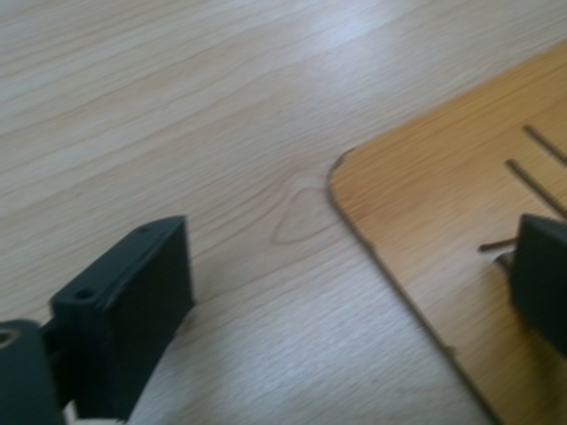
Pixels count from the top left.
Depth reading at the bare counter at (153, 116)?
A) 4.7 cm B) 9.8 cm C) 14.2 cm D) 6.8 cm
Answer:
C
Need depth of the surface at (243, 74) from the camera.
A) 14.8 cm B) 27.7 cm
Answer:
A
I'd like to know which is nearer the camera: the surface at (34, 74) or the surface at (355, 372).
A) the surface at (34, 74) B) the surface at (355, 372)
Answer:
B
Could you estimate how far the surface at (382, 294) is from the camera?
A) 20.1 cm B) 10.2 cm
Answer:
B
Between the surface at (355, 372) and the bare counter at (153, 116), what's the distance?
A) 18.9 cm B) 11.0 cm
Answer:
B
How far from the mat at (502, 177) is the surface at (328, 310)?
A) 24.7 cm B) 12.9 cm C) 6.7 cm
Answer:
C
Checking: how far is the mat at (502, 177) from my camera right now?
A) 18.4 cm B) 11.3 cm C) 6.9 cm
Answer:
B
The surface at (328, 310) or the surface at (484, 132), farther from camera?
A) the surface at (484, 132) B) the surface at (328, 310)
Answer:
A
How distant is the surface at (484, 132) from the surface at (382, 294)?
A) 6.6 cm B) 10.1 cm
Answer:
A
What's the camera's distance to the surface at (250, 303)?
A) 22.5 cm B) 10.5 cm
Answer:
B
